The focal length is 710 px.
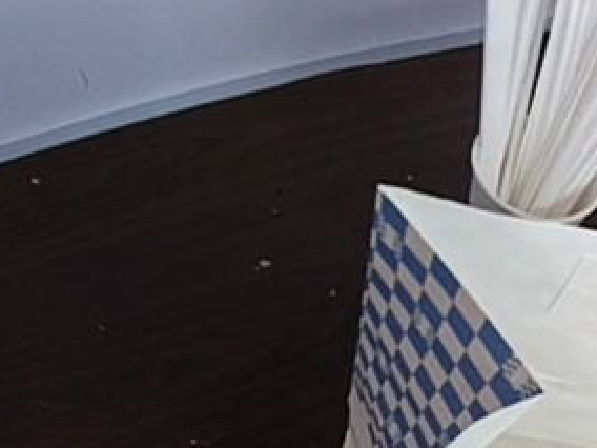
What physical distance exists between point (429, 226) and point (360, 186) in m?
0.353

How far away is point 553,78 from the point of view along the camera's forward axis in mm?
395

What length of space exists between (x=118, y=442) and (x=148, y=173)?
226 mm

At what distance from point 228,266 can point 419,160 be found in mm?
180

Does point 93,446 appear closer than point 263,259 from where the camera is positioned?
Yes

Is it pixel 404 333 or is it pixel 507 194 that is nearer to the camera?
pixel 404 333

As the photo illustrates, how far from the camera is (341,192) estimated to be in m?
0.554

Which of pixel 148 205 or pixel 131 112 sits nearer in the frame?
pixel 148 205

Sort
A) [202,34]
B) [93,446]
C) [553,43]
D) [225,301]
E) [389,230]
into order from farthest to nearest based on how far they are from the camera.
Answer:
[202,34], [225,301], [93,446], [553,43], [389,230]

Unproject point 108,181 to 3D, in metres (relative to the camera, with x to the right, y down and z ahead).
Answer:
(-0.156, -0.035, 0.566)

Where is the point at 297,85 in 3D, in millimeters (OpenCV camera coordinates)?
(-1, -124, 626)

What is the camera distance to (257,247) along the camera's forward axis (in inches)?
20.69

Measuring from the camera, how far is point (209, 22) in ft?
1.934

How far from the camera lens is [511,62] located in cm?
39.6

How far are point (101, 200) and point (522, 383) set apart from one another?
44.1cm

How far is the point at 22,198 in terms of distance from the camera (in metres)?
0.559

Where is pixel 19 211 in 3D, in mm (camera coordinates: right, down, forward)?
(-229, -12, 551)

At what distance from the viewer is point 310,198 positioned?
21.68 inches

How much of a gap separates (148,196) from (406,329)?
0.362 metres

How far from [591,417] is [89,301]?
1.153ft

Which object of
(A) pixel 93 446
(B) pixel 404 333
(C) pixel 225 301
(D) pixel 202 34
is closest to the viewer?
(B) pixel 404 333

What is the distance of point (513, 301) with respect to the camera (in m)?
0.228

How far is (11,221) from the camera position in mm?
546
